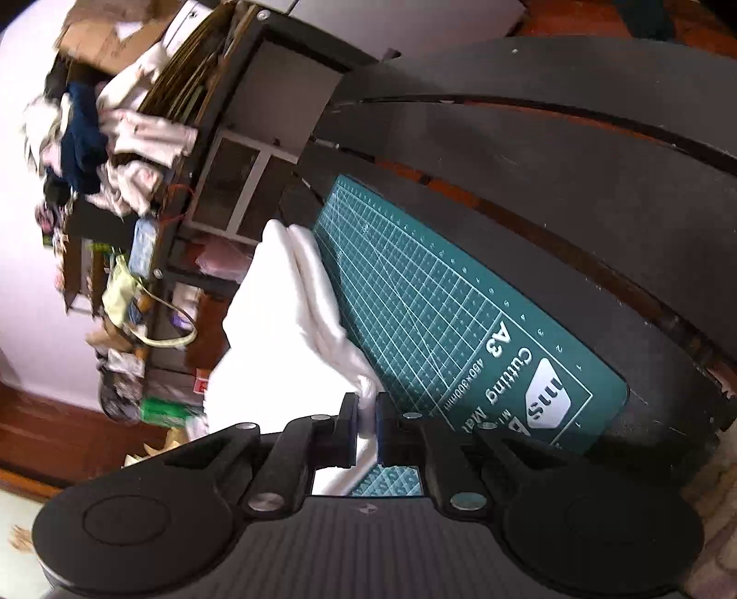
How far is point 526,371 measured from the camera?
108 mm

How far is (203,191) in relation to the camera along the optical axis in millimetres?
1207

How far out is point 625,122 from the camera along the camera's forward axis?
0.274 feet

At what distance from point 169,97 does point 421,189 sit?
3.164 ft

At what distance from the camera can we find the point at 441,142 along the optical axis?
17.6 centimetres

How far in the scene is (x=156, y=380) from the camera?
2.004 metres

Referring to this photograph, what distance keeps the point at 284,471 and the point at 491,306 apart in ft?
0.316

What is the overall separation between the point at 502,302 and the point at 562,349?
3.2cm

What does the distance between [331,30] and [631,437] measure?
103.0 centimetres

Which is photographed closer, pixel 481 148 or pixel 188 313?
pixel 481 148

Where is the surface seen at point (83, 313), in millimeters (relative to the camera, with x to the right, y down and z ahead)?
(-1630, -45, 1441)

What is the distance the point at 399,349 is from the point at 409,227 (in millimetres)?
68

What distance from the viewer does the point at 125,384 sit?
5.323 feet

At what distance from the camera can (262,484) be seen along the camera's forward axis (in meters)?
0.062

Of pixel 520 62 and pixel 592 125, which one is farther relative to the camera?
pixel 520 62

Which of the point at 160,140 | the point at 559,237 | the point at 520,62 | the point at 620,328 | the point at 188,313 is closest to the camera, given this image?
the point at 620,328

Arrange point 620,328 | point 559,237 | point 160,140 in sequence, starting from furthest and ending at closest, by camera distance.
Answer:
point 160,140 → point 559,237 → point 620,328

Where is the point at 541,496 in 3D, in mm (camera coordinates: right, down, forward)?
(34, 35, 56)

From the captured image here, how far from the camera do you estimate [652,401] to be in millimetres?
69

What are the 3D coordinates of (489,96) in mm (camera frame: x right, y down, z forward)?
(65, -122, 149)

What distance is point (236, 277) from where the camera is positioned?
136.4 centimetres

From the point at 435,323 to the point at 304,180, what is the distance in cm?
32.3

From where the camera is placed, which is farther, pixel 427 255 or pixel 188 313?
pixel 188 313
